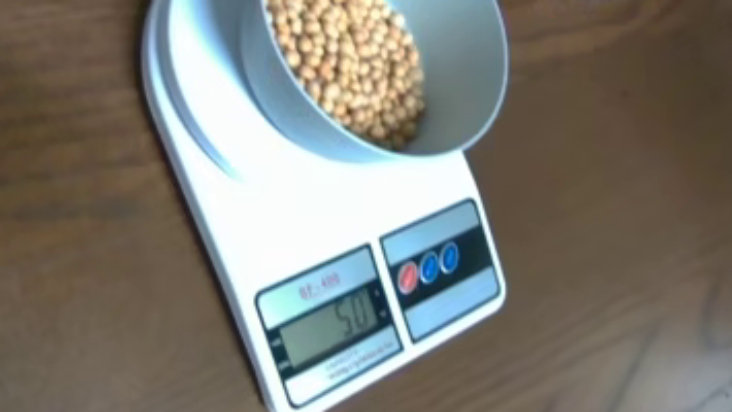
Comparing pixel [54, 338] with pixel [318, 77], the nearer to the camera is pixel [54, 338].
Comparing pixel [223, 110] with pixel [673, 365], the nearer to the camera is pixel [223, 110].
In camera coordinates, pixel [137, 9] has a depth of 31cm.
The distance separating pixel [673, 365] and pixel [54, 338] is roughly 39cm.
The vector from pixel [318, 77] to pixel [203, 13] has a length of 6cm.
